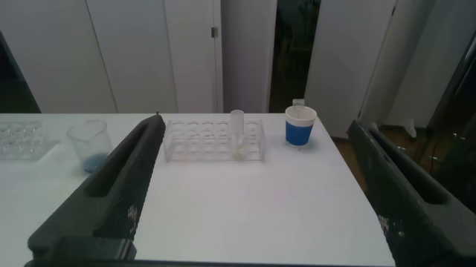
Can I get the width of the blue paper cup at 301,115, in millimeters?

63mm.

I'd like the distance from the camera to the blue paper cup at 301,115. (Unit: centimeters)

62.1cm.

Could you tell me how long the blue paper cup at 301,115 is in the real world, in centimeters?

10.1cm.

